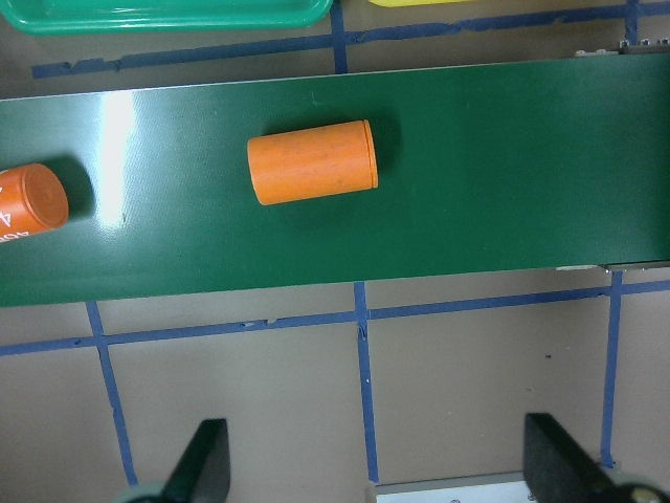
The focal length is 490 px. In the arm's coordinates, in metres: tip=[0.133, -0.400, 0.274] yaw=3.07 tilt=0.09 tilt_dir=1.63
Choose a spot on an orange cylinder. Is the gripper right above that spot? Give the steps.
Orange cylinder: at (329, 159)
Spot straight below the gripper: (350, 273)
Gap right in the picture ≈ -0.013 m
Gap up in the picture ≈ 0.084 m
Picture right, in the arm's axes = (cos(yaw), sin(yaw)) = (cos(3.07), sin(3.07)) = (-0.997, 0.072)
Picture up, in the arm's axes = (-sin(yaw), cos(yaw)) = (-0.072, -0.997)
Move = gap right × picture right + gap up × picture up = -0.013 × (-0.997, 0.072) + 0.084 × (-0.072, -0.997) = (0.007, -0.085) m
Goal = tip + move = (0.133, -0.400) + (0.007, -0.085) = (0.140, -0.485) m
Length of the move = √(0.007² + (-0.085)²) = 0.085 m
Lined up (within 0.02 m)? 0.085 ≥ 0.02, so no
